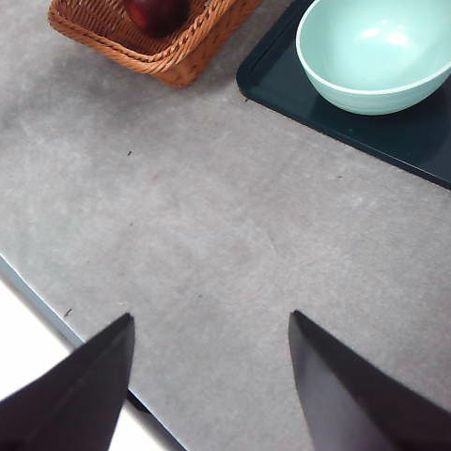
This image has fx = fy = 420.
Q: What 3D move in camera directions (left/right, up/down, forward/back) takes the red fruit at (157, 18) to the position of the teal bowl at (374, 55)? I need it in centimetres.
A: 19.2 centimeters to the right, 5.9 centimeters down and 5.6 centimeters back
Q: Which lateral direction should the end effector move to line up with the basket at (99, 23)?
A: Left
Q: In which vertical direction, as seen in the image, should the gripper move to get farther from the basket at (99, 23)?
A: Down
